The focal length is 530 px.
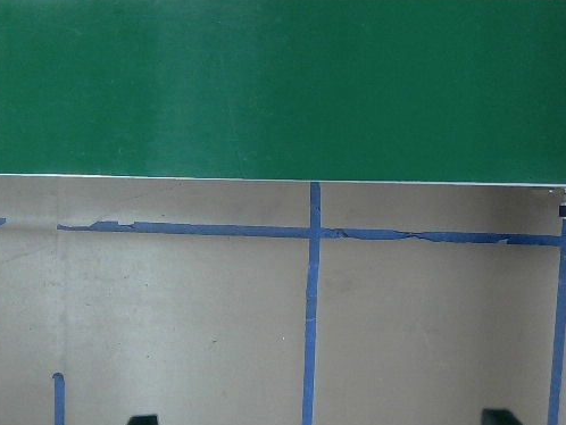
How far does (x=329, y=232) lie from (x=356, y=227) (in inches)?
1.04

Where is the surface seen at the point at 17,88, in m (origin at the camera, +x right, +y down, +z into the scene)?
(-0.218, -0.102, 0.435)

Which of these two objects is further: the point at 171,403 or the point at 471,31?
the point at 171,403

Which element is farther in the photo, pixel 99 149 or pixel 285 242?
pixel 285 242

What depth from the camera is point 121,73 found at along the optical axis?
433 millimetres

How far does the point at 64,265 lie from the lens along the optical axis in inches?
20.16

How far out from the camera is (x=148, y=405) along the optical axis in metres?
0.515

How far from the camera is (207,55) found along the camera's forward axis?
431 millimetres

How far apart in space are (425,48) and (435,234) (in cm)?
17.3

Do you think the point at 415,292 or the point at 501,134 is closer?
the point at 501,134

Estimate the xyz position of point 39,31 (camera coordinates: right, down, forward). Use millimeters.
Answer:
(-199, -148, 434)

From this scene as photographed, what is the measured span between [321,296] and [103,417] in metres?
0.247

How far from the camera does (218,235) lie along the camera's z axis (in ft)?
1.668

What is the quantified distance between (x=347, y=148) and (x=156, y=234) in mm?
205

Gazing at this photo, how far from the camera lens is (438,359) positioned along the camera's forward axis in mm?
507

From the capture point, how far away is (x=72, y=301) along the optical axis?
51.3cm

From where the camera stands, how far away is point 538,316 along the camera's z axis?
50.4 cm

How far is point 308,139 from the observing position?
430 millimetres

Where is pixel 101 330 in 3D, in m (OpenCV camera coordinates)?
(-0.178, 0.116, 0.513)

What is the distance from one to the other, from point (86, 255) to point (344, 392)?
28.5 centimetres

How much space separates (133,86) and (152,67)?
0.022m
